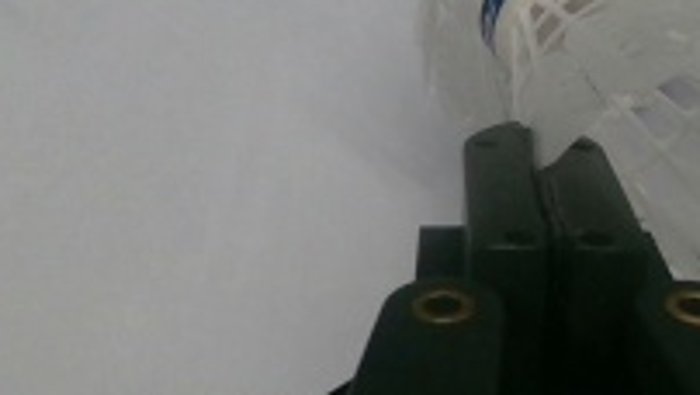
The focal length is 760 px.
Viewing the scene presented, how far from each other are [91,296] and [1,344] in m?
0.02

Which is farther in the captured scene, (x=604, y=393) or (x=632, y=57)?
(x=632, y=57)

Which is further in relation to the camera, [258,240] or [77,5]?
[77,5]

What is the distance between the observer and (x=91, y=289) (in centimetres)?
18.2

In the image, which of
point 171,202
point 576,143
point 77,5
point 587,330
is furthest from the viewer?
point 77,5

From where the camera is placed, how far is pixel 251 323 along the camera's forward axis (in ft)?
0.55

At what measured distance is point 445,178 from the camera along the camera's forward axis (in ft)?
0.55

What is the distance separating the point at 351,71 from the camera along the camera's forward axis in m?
0.19

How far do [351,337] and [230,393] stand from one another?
27 mm

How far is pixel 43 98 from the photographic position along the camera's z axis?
8.35 inches

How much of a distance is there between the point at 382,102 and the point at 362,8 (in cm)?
3.0

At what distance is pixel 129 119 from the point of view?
20.1 centimetres

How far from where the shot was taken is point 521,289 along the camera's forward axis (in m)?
0.08

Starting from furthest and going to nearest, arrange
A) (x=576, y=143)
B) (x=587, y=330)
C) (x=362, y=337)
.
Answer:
(x=362, y=337) → (x=576, y=143) → (x=587, y=330)

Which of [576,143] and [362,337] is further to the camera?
[362,337]

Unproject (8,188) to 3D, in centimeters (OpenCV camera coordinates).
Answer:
(-8.3, -0.2, 20.2)

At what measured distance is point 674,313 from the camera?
6.9 centimetres

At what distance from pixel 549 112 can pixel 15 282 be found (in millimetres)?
136

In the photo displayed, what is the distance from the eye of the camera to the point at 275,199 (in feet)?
0.58

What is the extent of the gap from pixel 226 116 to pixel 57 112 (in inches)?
1.89

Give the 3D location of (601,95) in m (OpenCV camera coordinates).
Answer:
(0.037, -0.015, 0.107)

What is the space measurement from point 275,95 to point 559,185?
0.11 meters

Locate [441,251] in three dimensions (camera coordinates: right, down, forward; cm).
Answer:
(1.1, 0.6, 9.0)
